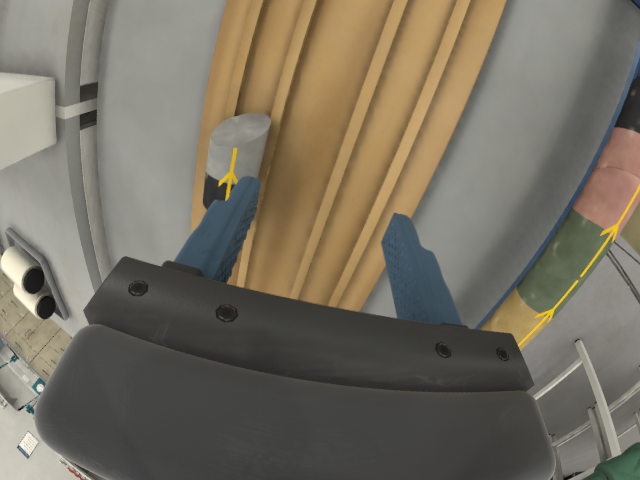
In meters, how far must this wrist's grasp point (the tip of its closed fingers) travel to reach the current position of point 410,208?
0.133

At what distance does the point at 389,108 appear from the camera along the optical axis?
0.219m

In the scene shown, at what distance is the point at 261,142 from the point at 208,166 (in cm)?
5.0

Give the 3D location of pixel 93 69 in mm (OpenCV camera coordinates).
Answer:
(-291, -219, 262)

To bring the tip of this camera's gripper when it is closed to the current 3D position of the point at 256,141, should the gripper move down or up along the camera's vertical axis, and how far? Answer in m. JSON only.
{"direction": "up", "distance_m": 0.063}

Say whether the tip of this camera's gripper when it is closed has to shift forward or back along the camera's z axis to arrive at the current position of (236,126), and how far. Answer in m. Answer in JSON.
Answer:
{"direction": "forward", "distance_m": 0.080}

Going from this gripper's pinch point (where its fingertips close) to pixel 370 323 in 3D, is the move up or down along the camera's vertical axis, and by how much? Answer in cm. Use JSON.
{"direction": "down", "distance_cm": 3.4}

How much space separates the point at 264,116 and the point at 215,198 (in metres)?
0.082

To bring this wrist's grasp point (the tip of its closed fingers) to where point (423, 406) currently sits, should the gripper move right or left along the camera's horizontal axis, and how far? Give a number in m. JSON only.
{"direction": "right", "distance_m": 0.018}

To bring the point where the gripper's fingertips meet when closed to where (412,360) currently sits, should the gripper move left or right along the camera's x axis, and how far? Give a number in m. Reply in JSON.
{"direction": "right", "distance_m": 0.018}

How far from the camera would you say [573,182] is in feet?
0.693

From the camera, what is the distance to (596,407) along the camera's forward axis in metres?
1.533

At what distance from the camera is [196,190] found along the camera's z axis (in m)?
0.300

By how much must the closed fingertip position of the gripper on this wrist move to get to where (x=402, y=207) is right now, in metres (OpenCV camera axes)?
(0.072, -0.015, 0.108)

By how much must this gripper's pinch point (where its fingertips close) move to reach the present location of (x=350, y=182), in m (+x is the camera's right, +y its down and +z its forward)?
(0.025, -0.036, 0.107)

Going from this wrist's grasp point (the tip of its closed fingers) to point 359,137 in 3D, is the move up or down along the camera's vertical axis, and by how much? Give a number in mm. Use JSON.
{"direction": "up", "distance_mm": 71}

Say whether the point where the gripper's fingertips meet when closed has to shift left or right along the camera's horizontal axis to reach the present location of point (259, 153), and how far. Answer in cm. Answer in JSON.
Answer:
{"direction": "left", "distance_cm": 5.2}

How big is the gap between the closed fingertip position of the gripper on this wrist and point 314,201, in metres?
0.127

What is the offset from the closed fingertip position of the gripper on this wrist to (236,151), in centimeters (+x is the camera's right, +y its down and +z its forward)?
(-6.7, -5.4, 6.7)

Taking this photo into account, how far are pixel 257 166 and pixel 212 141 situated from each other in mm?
44
